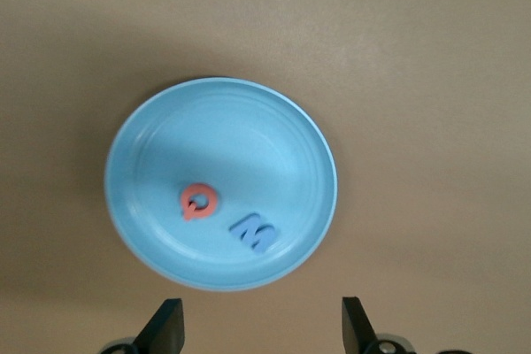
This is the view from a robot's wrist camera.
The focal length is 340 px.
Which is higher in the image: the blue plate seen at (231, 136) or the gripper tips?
the blue plate seen at (231, 136)
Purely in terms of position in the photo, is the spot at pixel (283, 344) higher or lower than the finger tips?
lower
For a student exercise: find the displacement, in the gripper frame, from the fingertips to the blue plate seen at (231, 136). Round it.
left by 0.03 m, then up by 0.08 m, then forward by 0.15 m
